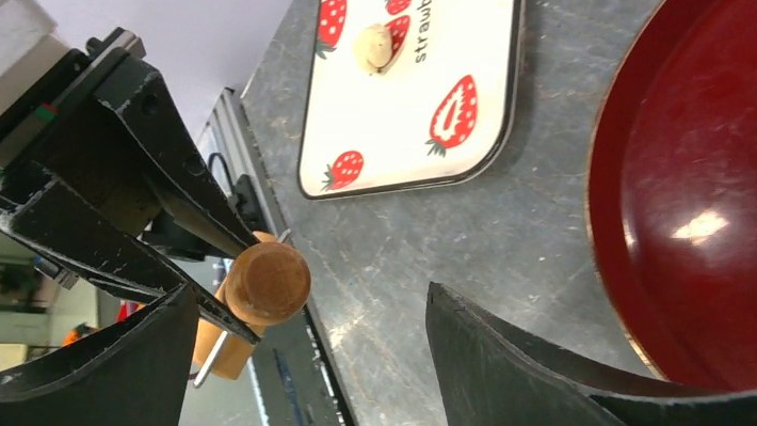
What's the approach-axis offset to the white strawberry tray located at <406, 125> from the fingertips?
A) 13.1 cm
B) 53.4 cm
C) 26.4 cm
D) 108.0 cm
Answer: C) 26.4 cm
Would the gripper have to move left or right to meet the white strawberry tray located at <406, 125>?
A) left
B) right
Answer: B) right
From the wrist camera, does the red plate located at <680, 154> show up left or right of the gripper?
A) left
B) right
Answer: B) right
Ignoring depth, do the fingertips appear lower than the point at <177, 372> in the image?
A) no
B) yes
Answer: A) no
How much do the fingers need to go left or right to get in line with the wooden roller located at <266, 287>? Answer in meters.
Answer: 0.015 m left
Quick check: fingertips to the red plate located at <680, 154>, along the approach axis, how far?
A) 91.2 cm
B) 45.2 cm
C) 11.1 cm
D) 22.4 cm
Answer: C) 11.1 cm
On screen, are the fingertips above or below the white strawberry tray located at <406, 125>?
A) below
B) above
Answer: A) below
